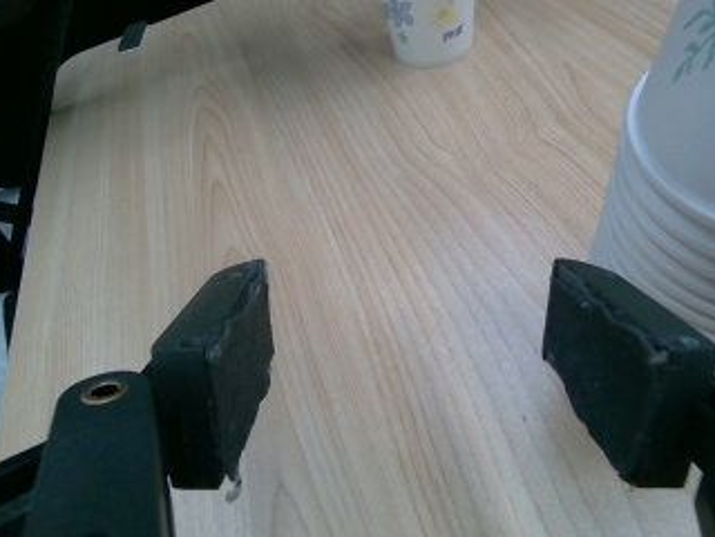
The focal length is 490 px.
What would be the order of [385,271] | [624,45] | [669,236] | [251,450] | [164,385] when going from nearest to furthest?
[164,385] < [669,236] < [251,450] < [385,271] < [624,45]

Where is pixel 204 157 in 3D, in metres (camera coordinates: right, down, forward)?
(-0.099, -0.072, 0.317)

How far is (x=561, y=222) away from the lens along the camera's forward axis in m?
0.223

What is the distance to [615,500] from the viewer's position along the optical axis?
6.08 inches

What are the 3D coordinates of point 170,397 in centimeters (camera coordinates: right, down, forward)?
(-2.7, 1.8, 7.0)

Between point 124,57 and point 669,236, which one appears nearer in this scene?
point 669,236

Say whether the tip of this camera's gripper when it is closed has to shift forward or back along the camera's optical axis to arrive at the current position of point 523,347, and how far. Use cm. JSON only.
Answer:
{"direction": "forward", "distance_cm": 8.0}

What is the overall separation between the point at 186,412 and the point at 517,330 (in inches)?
6.12

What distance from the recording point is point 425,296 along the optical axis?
21.7 centimetres

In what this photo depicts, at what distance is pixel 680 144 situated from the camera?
0.301 ft

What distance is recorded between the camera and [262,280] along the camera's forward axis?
0.311 feet

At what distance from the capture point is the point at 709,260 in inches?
3.89

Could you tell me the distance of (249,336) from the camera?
8.5cm

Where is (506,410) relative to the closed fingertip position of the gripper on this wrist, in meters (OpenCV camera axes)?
(0.044, 0.044, 0.067)

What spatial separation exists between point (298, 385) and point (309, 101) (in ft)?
0.664

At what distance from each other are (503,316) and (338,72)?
0.222m

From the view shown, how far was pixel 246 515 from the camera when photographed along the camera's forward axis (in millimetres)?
179

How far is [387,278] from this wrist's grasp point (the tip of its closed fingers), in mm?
115

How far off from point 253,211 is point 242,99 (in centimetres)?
11.6

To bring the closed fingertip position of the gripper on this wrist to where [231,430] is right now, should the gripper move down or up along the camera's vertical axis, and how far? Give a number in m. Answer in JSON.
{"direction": "down", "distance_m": 0.017}

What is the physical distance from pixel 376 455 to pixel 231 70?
12.35 inches

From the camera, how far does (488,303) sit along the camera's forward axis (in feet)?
0.681

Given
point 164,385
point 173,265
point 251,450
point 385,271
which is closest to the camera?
point 164,385

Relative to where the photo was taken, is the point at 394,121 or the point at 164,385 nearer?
the point at 164,385

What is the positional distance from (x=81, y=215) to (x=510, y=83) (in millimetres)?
281

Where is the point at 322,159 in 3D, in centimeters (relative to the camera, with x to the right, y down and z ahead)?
(-2.0, -6.4, 28.8)

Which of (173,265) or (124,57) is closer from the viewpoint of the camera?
(173,265)
